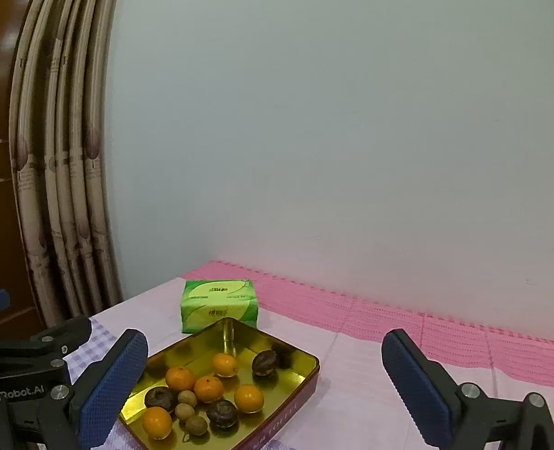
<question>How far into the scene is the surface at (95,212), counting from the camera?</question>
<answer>Approximately 102.3 cm.</answer>
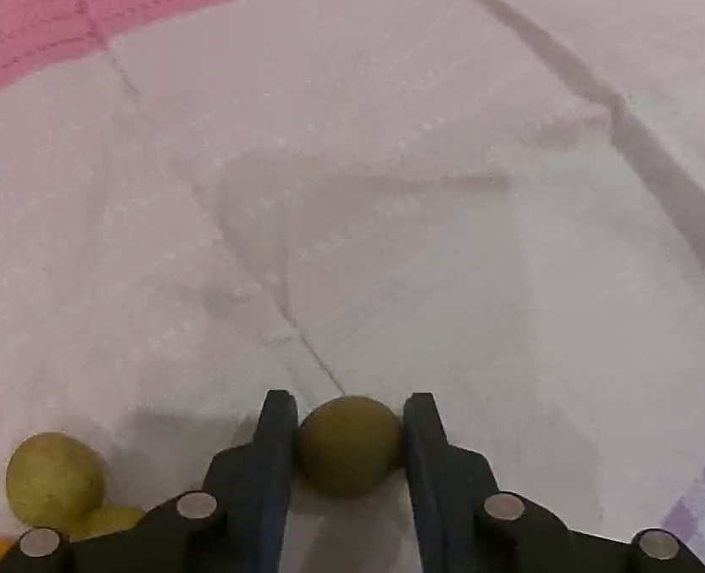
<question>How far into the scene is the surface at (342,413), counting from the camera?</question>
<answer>Approximately 11.8 cm.</answer>
